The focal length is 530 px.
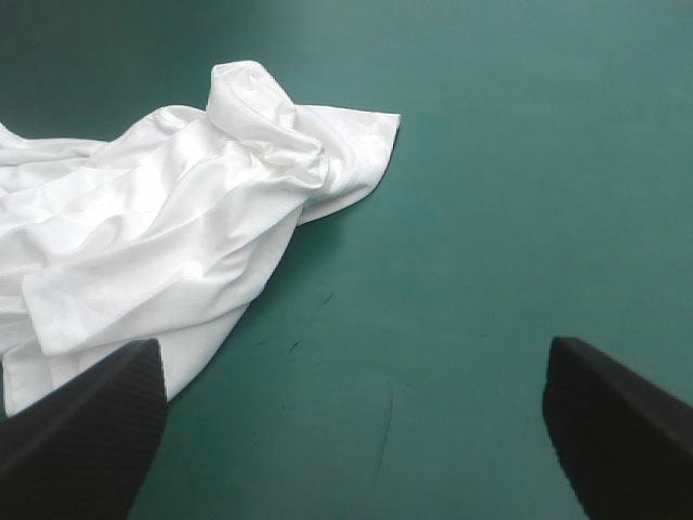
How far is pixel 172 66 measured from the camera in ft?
1.436

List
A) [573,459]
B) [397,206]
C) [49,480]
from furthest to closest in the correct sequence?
[397,206], [573,459], [49,480]

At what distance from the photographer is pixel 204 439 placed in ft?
0.897

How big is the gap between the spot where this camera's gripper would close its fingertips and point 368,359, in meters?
0.173

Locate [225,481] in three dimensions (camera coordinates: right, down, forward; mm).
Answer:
(-58, 120, 262)

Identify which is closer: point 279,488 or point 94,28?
point 279,488

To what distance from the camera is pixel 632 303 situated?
0.977ft

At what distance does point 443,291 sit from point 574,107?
0.577 feet

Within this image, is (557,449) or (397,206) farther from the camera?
(397,206)

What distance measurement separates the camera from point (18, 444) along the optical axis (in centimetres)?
7.8

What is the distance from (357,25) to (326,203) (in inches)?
7.52

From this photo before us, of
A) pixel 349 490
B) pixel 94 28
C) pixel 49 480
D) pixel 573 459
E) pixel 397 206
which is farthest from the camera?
pixel 94 28

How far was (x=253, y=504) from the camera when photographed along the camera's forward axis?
25.5 centimetres

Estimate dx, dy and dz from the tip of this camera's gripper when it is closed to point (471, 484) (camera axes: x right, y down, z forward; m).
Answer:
(0.058, 0.085, 0.131)

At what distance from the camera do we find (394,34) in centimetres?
44.2

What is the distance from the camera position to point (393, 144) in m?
0.375

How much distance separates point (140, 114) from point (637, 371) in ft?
1.212

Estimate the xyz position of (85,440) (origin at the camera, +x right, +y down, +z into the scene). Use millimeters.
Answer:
(-43, 34, 89)

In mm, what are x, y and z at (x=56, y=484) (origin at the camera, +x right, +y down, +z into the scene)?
(-43, 38, 81)

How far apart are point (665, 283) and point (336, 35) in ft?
1.001

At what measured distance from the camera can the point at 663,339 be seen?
0.936 ft

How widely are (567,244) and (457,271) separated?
0.069 m

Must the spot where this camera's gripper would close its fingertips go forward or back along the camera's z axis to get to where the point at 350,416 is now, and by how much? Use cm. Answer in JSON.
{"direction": "forward", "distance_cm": 15.2}

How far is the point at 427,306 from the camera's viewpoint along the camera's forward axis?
0.306 m

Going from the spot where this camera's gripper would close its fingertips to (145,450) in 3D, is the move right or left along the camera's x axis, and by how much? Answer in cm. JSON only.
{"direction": "left", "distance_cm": 4.3}

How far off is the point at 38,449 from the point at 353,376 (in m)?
0.219

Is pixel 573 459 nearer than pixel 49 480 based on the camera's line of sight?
No
